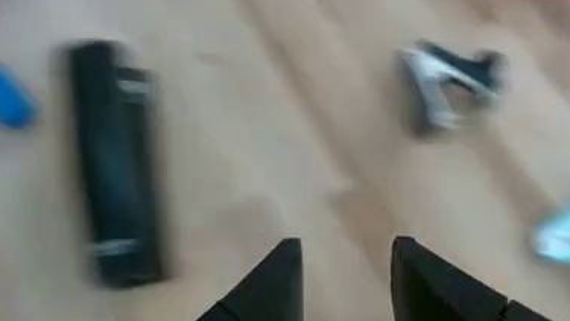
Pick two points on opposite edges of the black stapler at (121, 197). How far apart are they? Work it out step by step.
True span ~ 11.6 cm
Endpoints: (105, 41), (131, 286)
Span in pixels = sqrt((131 - 105)**2 + (286 - 41)**2) = 246 px
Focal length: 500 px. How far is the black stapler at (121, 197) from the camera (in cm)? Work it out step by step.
Distance from the camera = focal length * true span / span in pixels = 500 * 11.6 / 246 = 23.6 cm
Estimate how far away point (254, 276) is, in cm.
8.8
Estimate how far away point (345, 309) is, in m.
0.251
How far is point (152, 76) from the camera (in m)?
0.287
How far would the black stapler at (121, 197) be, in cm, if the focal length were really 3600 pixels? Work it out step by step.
Distance from the camera = focal length * true span / span in pixels = 3600 * 11.6 / 246 = 169.8 cm
